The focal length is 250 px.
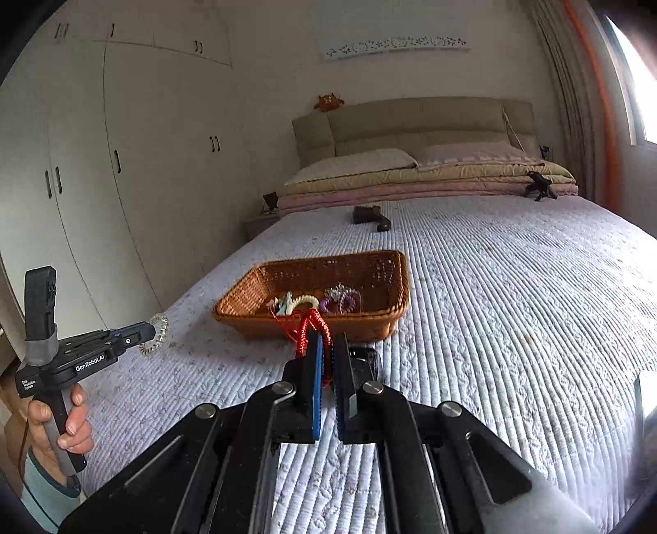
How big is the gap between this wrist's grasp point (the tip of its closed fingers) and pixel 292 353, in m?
0.227

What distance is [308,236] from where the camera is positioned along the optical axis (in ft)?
2.740

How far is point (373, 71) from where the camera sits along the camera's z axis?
4.689 ft

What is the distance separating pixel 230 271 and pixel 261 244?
0.685 ft

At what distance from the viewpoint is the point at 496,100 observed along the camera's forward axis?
3.893ft

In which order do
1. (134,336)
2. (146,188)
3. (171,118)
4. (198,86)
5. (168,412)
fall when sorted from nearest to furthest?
(134,336) < (168,412) < (146,188) < (171,118) < (198,86)

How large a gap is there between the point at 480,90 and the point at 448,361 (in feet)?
6.734

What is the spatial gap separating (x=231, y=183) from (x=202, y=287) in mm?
1418

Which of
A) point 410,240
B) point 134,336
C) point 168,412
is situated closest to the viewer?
point 134,336

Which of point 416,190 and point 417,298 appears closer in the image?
point 417,298

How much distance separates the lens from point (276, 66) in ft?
5.077

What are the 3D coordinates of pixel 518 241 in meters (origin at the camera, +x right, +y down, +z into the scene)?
(0.490, -0.082, 0.507)

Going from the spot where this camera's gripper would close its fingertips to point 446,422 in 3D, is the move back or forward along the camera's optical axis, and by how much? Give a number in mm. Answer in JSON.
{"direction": "back", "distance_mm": 72}

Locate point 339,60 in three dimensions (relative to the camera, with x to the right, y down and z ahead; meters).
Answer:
(0.095, -1.647, 1.437)

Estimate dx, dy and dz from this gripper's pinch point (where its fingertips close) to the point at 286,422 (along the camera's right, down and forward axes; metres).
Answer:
(-0.014, 0.009, -0.063)

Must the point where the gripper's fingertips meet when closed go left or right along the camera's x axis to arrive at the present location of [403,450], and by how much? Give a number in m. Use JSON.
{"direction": "right", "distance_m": 0.017}

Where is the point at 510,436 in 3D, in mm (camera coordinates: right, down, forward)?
(170, 152, 151)

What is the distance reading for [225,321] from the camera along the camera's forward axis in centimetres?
33.8

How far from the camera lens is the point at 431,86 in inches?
54.16

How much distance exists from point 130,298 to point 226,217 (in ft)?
3.105

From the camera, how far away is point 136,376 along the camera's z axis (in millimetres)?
322

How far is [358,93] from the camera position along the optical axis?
1546 mm

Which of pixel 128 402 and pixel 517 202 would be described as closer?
pixel 128 402

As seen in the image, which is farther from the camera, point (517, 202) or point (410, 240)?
point (517, 202)

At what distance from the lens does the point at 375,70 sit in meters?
1.420

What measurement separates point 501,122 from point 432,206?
1.203 meters

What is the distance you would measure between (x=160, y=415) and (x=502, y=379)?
1.418ft
